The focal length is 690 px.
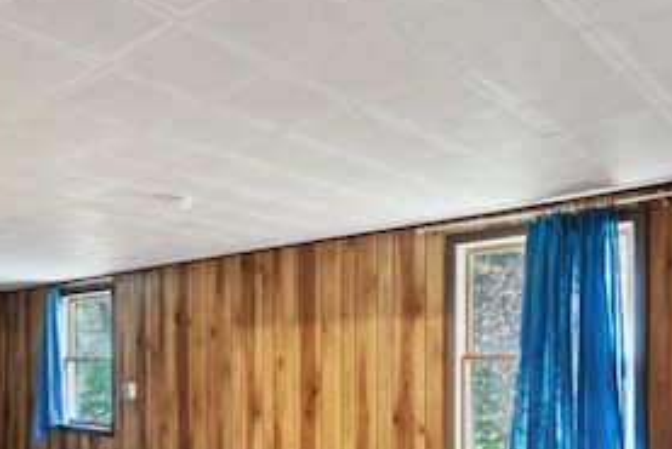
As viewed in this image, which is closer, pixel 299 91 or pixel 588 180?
pixel 299 91

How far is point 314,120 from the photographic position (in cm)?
247

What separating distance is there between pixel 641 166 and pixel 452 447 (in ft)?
6.22

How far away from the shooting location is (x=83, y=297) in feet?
22.6

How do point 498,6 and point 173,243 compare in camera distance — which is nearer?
point 498,6

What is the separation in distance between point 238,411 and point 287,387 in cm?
56

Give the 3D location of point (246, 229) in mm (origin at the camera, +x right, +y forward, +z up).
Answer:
(-580, 4369, -50)

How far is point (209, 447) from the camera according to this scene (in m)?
5.29

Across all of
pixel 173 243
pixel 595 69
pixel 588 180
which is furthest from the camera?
pixel 173 243

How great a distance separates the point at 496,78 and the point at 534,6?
42 centimetres

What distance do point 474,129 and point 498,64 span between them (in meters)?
0.55

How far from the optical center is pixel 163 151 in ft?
9.08

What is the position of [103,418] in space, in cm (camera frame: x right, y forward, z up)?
(-233, 648, -194)

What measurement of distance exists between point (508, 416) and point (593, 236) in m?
1.14

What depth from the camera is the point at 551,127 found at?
2570 millimetres

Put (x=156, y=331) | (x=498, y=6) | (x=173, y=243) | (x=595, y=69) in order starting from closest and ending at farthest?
(x=498, y=6) → (x=595, y=69) → (x=173, y=243) → (x=156, y=331)

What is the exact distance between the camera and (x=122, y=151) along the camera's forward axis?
275cm

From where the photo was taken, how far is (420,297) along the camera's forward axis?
4267mm

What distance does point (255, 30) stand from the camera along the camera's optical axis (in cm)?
181

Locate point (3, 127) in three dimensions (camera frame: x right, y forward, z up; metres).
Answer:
(-1.19, 2.45, 0.34)

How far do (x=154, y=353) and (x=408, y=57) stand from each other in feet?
15.1

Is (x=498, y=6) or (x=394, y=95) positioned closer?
(x=498, y=6)

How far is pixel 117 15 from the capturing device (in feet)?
5.62
